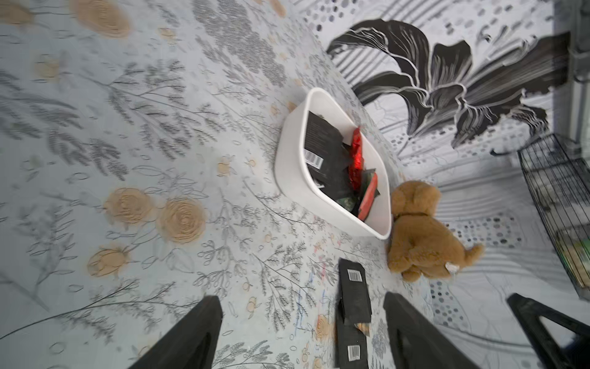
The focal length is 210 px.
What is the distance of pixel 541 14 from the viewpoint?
0.405m

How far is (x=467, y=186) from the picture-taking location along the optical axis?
788 millimetres

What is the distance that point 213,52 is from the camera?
10.12 inches

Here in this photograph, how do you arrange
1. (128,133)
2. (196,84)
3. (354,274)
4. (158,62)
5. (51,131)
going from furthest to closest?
(354,274), (196,84), (158,62), (128,133), (51,131)

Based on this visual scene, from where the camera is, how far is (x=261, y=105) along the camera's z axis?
298 millimetres

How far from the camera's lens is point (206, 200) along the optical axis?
21.0 centimetres

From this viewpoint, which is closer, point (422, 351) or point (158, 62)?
point (422, 351)

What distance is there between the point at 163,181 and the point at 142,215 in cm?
3.2

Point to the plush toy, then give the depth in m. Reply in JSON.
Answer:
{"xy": [421, 229], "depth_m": 0.473}

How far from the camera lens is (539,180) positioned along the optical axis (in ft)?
1.989

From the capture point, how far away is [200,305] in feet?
0.273

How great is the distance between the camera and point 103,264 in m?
0.146

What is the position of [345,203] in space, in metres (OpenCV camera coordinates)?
(0.077, 0.026, 0.335)

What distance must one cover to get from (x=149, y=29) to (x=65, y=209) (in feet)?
0.574

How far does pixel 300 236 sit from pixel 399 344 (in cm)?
21.7

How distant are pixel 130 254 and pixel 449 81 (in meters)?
0.699

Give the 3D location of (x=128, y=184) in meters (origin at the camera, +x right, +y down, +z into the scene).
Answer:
(-0.136, -0.001, 0.167)

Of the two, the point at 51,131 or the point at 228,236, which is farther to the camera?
the point at 228,236
